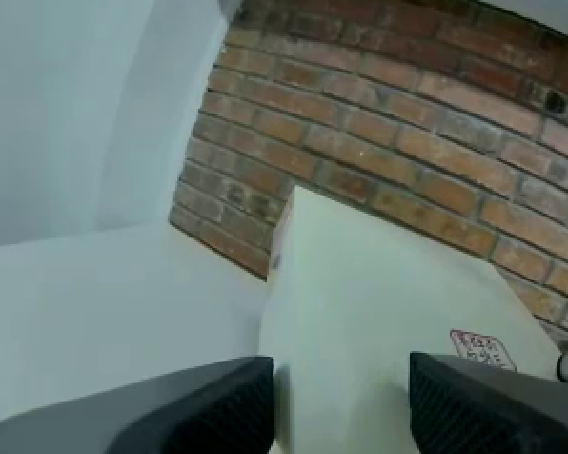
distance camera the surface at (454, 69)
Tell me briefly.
It's 17.4 inches away.
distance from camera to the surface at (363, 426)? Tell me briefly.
3.4 inches or so.
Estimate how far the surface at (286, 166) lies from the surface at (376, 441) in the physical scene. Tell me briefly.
I get 22.5 inches.
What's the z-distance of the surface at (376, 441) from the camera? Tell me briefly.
It's roughly 3.3 inches from the lens.
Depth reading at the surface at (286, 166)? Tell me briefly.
Somewhere near 24.3 inches.
